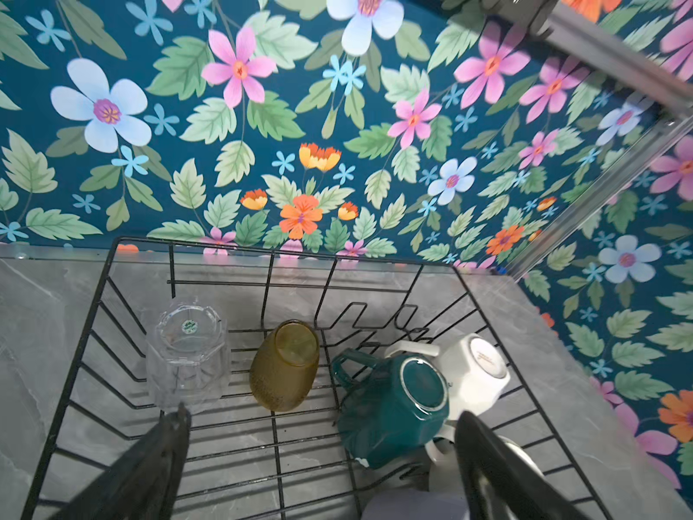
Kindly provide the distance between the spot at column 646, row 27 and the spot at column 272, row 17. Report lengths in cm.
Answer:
49.3 centimeters
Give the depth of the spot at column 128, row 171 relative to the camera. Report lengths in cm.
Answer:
34.2 centimeters
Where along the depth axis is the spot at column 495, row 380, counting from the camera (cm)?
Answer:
30.8 centimeters
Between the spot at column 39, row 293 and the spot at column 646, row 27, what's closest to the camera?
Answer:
the spot at column 39, row 293
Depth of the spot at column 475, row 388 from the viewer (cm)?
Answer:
30.8 centimeters
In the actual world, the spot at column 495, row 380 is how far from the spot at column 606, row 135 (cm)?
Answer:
50.9 centimeters
